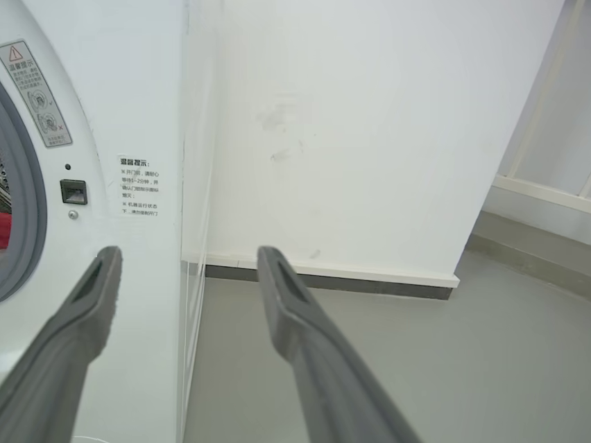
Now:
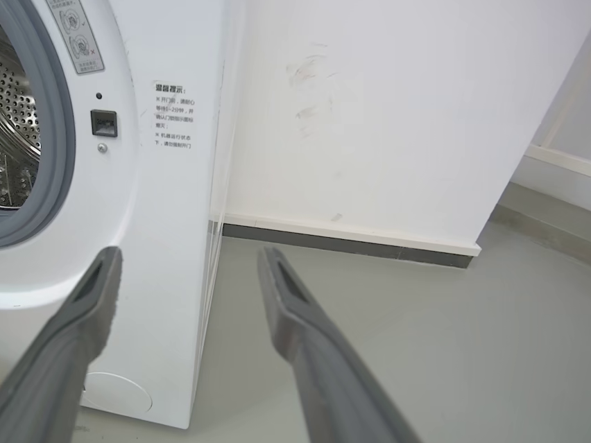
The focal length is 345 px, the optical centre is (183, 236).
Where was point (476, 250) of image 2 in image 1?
[454, 281]
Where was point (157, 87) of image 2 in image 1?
[121, 160]
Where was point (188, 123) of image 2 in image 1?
[153, 192]
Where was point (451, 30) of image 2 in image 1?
[410, 78]
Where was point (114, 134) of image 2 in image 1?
[84, 201]
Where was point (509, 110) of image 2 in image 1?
[471, 148]
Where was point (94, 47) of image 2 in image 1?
[62, 123]
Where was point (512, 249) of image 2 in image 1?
[490, 278]
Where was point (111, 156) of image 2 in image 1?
[82, 222]
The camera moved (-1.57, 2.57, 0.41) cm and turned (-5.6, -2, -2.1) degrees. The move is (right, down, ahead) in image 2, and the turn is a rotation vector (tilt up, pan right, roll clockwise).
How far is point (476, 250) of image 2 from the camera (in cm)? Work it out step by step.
Match in image 1: (454, 281)
Lens distortion: too large to triangulate
Depth ≈ 88.7 cm
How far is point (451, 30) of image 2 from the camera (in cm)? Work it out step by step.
Match in image 1: (410, 78)
Lens distortion: too large to triangulate
Depth ≈ 66.4 cm
